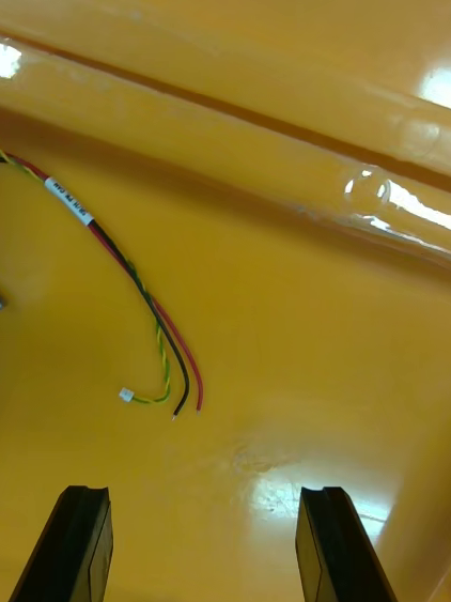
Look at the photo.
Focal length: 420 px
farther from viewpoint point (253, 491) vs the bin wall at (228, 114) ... point (253, 491)
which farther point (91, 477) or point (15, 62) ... point (91, 477)
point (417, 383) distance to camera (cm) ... 20.0
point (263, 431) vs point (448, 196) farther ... point (263, 431)
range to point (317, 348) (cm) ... 19.3
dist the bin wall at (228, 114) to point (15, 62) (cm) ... 5.2
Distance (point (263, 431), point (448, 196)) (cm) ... 13.7
